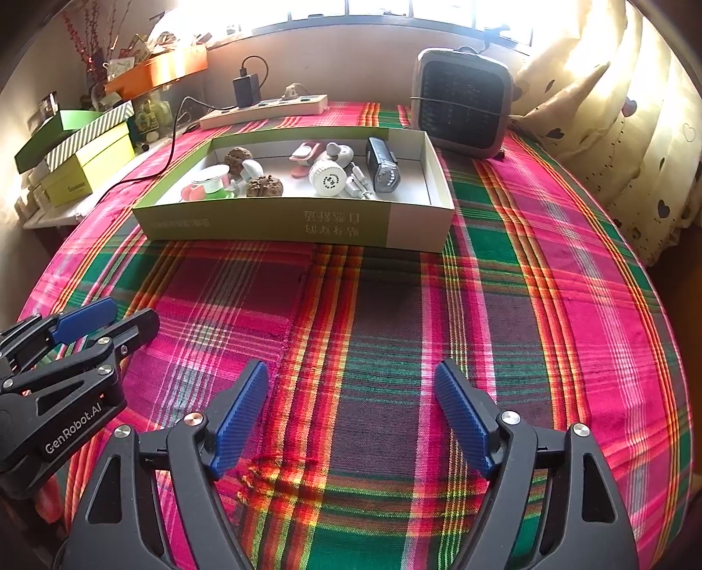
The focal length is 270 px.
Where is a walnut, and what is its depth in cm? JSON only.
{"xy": [237, 155], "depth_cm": 22.5}
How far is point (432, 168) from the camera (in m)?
0.194
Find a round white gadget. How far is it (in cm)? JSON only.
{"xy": [327, 176], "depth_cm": 19.3}
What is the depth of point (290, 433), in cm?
10.4
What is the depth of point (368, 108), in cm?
42.2
